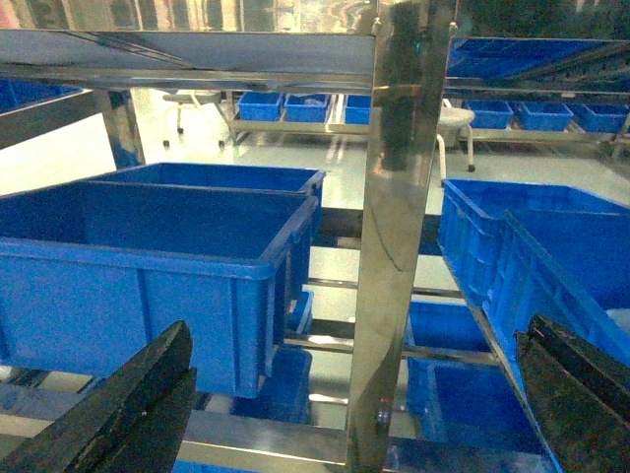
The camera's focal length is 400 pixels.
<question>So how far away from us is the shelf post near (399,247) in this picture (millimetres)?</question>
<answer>About 260 millimetres</answer>
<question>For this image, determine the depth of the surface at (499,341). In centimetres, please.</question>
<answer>About 59.8 centimetres</answer>
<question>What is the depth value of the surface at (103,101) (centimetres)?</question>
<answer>About 100.5 centimetres</answer>
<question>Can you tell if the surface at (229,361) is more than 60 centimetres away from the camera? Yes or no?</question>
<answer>No</answer>
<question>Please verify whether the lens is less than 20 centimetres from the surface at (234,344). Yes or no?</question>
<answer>No</answer>
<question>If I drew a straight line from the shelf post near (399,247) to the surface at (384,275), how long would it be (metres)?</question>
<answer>About 0.024 metres</answer>
